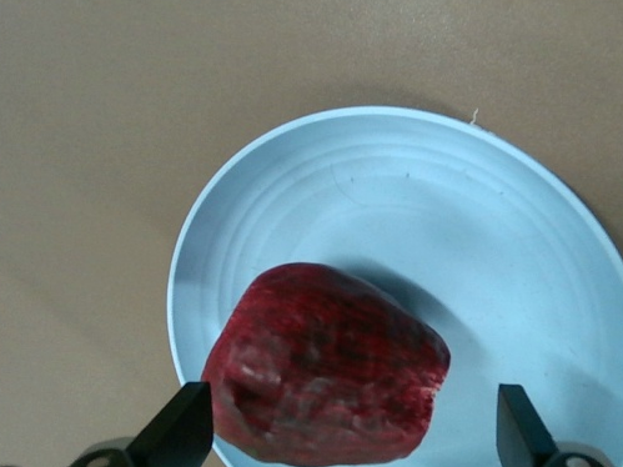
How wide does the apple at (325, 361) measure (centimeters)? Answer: The breadth of the apple at (325, 361) is about 7.3cm.
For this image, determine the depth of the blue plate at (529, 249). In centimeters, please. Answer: The distance from the camera to the blue plate at (529, 249) is 18.1cm.
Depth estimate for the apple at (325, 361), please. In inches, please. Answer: In camera coordinates, the apple at (325, 361) has a depth of 5.8in.
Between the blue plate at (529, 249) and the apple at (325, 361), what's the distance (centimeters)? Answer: Measured point to point, the blue plate at (529, 249) and the apple at (325, 361) are 8.6cm apart.
